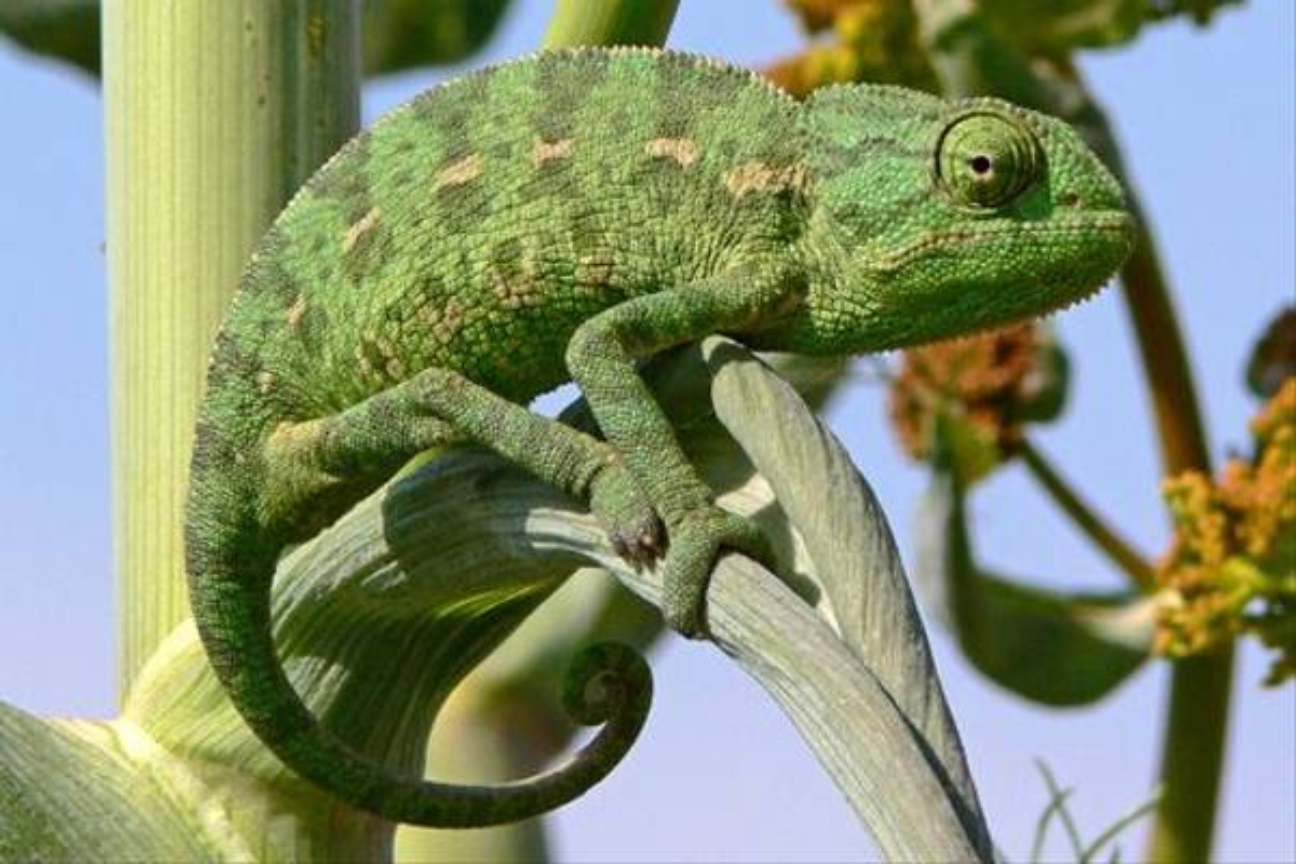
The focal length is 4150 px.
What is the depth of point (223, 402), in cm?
52.3
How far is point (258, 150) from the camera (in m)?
0.534
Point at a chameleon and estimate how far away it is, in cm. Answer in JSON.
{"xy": [588, 294], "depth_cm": 50.8}
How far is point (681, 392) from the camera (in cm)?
49.1
